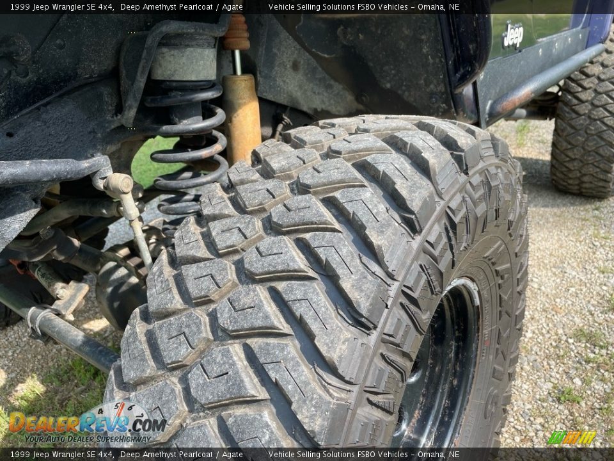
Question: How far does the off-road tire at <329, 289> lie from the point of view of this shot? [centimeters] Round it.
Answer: 88

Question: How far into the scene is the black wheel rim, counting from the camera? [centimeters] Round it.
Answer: 116

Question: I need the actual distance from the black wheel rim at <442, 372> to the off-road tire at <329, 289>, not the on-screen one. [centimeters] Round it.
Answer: 36

